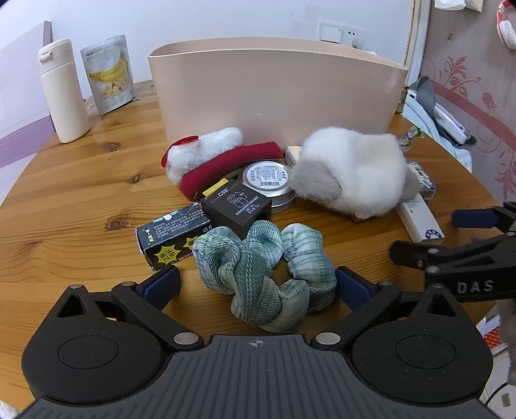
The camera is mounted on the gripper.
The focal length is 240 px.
Operator: how wide the black carton @ <165, 240> is in cm?
Robot: 3.2 centimetres
Operator: Camera distance of the beige bin in cm?
Robot: 19.0 centimetres
Operator: Which is nearer to us in this shot, the small dark box @ <233, 205> or the teal scrunchie?
Robot: the teal scrunchie
